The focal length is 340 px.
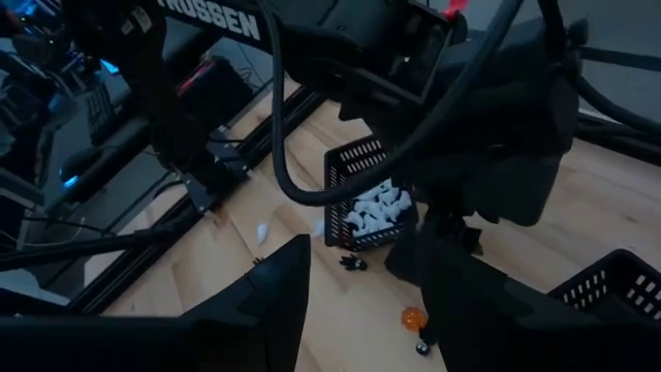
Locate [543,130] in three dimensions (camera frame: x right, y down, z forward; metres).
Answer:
(0.115, -0.031, 0.184)

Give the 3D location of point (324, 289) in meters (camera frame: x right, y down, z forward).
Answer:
(-0.011, 0.129, 0.421)

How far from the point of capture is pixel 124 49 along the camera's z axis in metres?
0.317

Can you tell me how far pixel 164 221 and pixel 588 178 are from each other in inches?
26.14

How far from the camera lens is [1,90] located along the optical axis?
3.521m

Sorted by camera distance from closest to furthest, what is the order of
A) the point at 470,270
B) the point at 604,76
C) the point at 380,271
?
1. the point at 470,270
2. the point at 380,271
3. the point at 604,76

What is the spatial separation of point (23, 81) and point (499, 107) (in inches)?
197.89

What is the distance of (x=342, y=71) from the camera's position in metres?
0.199

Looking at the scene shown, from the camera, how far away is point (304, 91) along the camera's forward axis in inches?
27.02

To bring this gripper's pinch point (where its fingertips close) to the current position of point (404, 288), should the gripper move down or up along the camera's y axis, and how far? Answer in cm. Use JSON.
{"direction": "down", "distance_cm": 9.5}

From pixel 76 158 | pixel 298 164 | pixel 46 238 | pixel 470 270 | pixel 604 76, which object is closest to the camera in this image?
pixel 470 270

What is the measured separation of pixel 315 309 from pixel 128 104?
86.1 cm

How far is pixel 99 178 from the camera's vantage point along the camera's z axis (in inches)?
34.56

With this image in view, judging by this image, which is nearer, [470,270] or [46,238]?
[470,270]

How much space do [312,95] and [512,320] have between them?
64.8 centimetres

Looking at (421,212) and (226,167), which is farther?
(226,167)

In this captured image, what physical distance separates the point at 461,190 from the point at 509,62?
117mm

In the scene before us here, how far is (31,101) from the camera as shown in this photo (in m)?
3.687

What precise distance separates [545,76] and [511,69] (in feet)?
0.054

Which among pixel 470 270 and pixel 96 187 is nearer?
pixel 470 270

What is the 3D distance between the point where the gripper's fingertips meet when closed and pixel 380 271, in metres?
0.306

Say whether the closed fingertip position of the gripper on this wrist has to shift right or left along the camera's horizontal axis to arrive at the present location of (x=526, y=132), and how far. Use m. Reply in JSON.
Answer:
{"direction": "right", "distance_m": 0.098}

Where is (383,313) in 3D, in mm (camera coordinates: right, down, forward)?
(55, 139, 370)

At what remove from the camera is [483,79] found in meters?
0.185

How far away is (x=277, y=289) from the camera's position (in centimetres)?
6.8

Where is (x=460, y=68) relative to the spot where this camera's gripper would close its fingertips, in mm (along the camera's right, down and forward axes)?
(62, -87, 85)

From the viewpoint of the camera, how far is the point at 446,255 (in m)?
0.087
